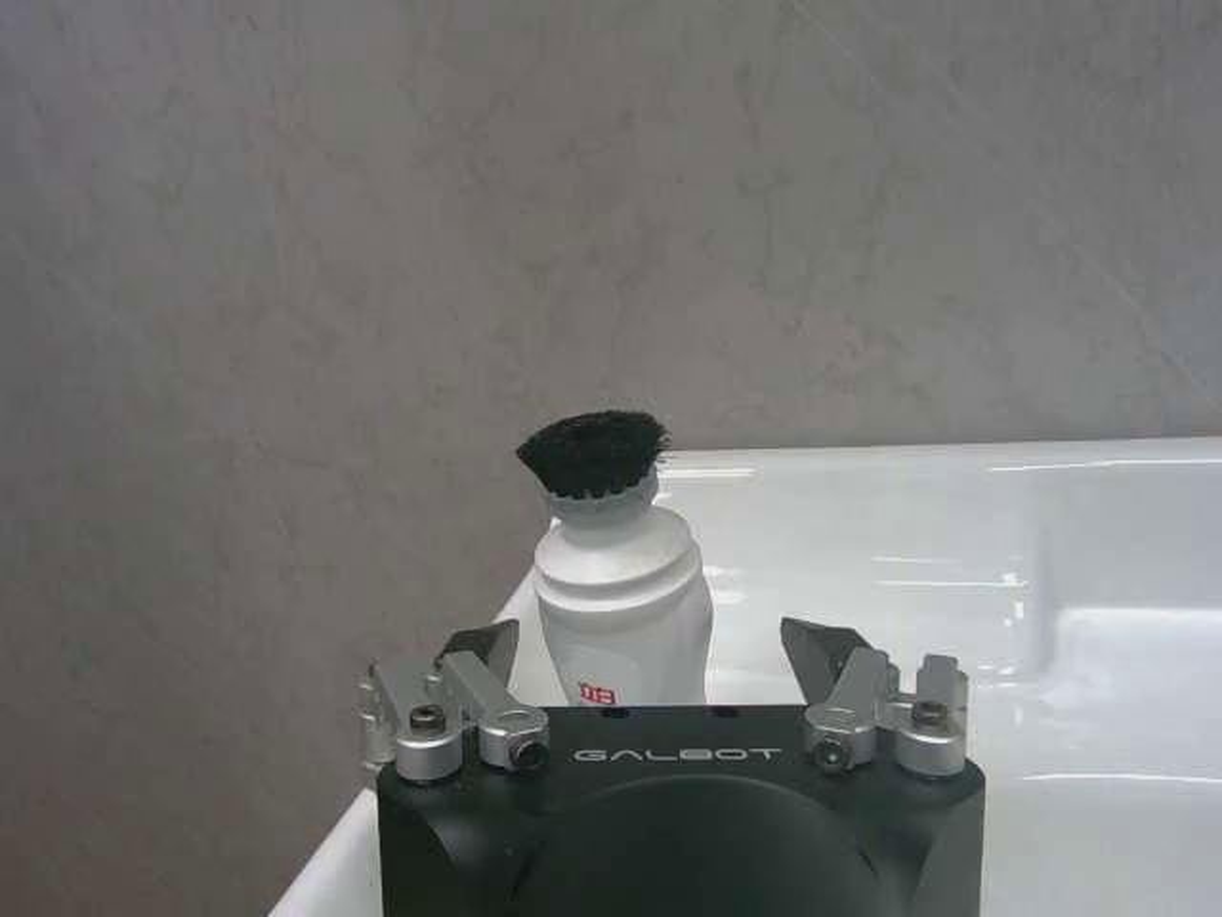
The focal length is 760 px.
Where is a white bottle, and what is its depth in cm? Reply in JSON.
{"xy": [625, 606], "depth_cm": 15.7}
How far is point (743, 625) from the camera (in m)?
0.321
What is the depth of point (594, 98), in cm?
31.8
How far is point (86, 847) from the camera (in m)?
0.676
